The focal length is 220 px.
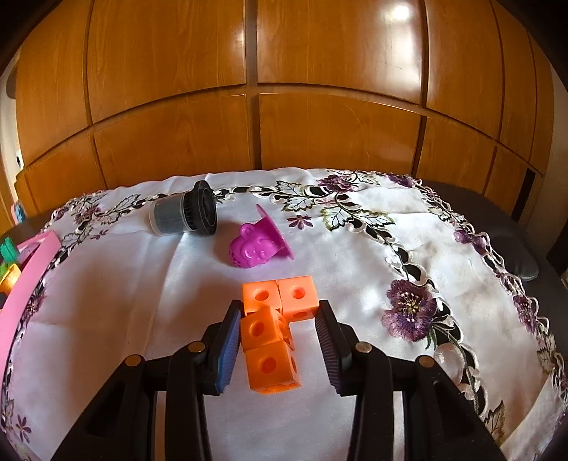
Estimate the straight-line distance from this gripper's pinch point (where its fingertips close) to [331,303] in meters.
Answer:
0.05

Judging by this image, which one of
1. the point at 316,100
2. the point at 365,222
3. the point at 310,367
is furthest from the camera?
the point at 316,100

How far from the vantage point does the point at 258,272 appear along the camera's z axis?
18.3 cm

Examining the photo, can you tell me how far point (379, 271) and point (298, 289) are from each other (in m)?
0.10

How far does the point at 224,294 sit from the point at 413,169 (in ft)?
1.73

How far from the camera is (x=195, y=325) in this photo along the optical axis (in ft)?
0.46

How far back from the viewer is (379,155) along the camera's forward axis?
426mm

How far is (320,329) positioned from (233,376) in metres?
0.06

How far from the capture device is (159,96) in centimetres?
30.2

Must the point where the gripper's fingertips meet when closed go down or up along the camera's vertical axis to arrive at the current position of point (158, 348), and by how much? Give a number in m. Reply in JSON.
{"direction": "down", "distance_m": 0.032}

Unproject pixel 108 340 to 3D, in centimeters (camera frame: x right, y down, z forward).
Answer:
(-12.8, 7.0, 11.5)

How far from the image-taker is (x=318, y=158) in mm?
428

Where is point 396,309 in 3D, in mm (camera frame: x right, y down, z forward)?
(92, 48, 148)

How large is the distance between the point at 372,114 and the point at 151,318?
0.50 meters

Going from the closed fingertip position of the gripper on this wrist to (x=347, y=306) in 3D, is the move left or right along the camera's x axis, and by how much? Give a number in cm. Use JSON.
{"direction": "right", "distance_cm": 5.0}

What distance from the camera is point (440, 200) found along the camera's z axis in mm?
311

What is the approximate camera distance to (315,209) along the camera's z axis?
0.26 m

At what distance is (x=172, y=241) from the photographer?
0.695 ft

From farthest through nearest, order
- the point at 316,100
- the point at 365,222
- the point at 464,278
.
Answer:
the point at 316,100
the point at 365,222
the point at 464,278

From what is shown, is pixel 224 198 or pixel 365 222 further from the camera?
pixel 224 198

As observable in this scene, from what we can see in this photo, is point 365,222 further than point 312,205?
No

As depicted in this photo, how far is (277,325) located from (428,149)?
0.56 metres

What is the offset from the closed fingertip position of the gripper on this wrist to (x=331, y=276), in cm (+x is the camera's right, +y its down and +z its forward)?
(4.3, -1.2, 5.1)

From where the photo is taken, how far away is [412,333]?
0.13 meters

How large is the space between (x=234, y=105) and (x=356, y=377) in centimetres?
43.7

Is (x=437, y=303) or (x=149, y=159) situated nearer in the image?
(x=437, y=303)

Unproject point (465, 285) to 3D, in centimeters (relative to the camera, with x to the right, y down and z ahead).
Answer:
(19.0, 3.9, 16.0)
